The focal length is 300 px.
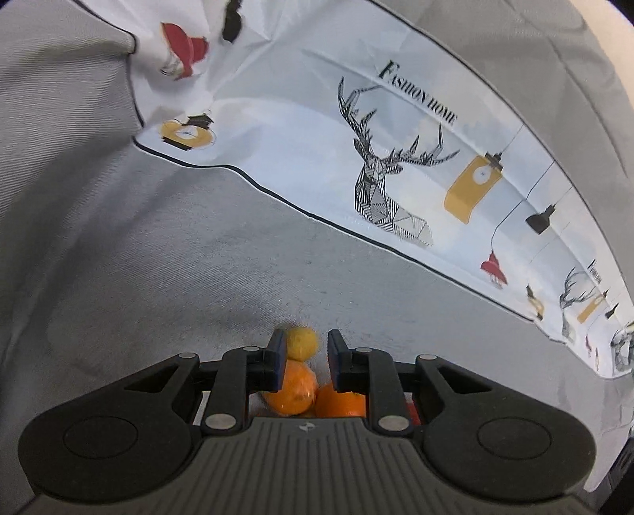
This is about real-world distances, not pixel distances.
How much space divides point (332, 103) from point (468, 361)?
362 mm

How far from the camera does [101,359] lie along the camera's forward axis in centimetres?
15.3

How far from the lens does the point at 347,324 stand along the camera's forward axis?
258 millimetres

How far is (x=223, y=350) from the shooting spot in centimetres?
19.9

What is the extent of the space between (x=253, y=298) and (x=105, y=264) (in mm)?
119

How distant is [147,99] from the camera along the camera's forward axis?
7.76 inches

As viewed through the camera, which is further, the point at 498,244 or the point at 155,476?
the point at 498,244

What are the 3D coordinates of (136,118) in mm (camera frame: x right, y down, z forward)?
(-147, -125, 197)

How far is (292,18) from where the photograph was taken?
248 millimetres

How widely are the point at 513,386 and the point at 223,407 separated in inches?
17.26

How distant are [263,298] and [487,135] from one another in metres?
0.372

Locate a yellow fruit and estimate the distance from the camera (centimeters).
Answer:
[304, 341], 20.8 centimeters

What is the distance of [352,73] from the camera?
0.977 ft

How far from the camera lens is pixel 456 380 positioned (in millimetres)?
80

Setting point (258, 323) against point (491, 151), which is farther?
point (491, 151)

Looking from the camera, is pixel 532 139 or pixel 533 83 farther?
pixel 532 139

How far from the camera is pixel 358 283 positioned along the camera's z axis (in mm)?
283

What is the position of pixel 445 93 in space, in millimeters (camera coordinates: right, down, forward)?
(174, -221, 304)
